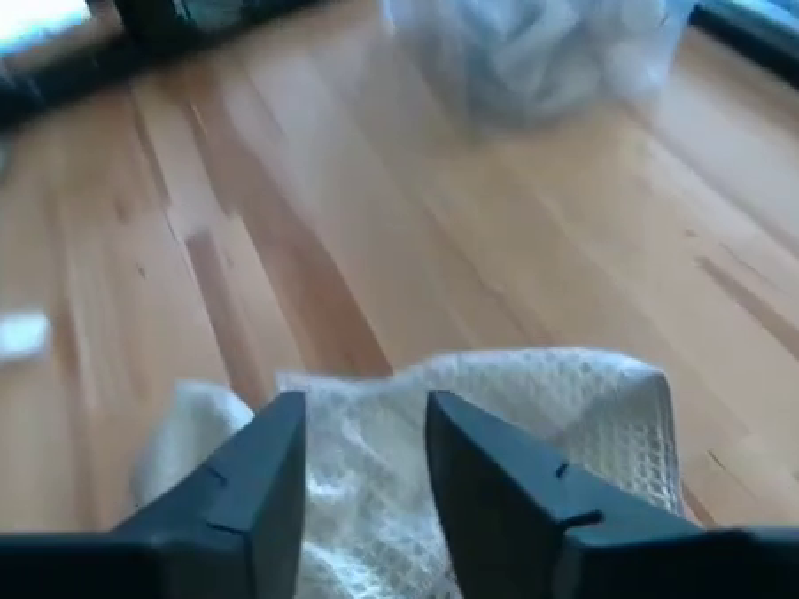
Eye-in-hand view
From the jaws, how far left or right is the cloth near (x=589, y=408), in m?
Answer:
0.107 right
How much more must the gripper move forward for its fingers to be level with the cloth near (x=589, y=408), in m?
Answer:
0.126
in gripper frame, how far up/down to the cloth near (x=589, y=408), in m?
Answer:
0.070 down
